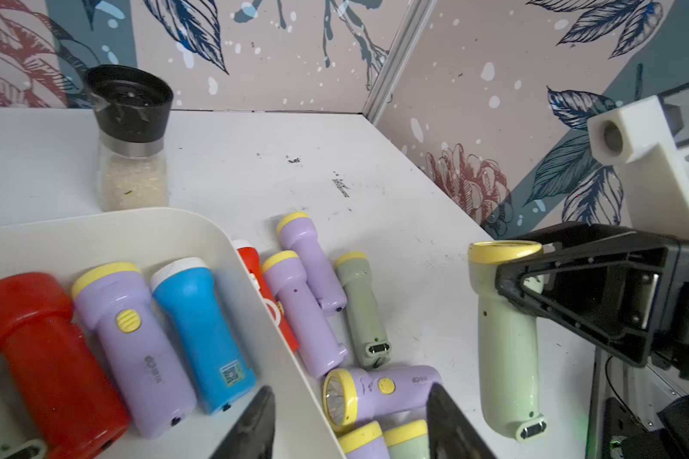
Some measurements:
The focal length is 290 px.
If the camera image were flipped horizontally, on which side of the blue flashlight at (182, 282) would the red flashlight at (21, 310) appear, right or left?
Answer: right
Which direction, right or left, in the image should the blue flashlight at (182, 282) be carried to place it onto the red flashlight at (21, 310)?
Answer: left
